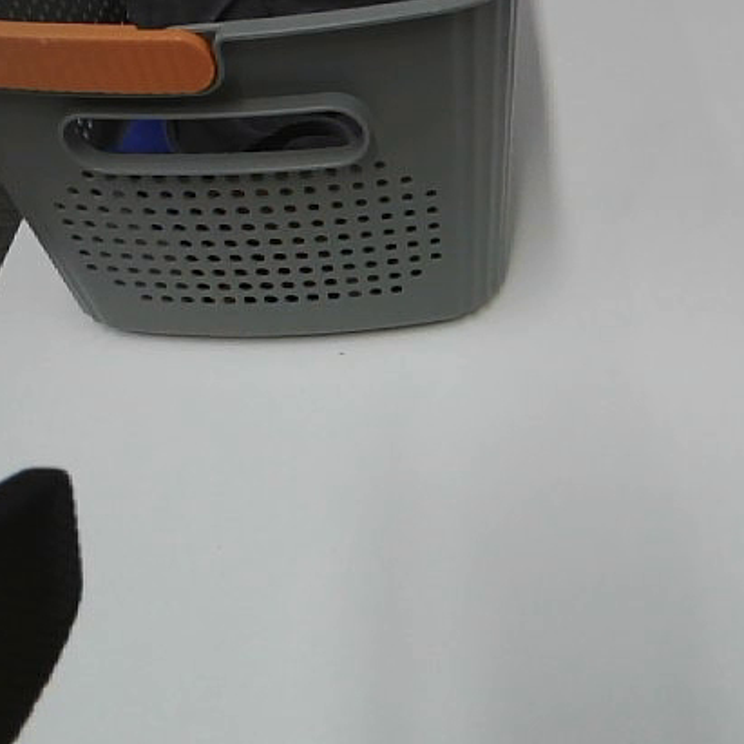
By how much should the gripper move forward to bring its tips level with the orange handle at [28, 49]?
8.6 inches
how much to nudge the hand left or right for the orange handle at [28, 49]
5.4 inches left
